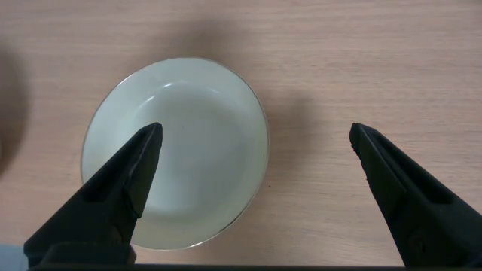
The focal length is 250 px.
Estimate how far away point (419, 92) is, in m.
0.21
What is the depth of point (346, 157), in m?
0.20
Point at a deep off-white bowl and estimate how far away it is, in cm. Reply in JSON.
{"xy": [184, 93], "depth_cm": 22.9}
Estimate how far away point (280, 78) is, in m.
0.23
